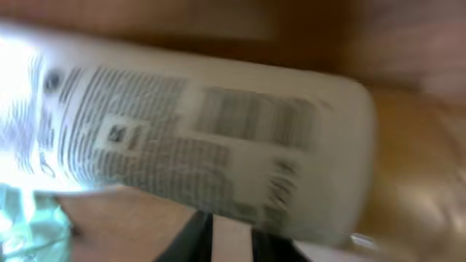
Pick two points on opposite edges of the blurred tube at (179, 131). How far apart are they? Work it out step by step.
Real size: about 5.2 cm
Edge pixels: (169, 198), (192, 54)
Size in the image = sqrt((192 - 169)^2 + (198 - 54)^2) = 146 px
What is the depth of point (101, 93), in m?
0.09
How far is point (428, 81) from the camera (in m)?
0.08
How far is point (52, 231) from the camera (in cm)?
16.3
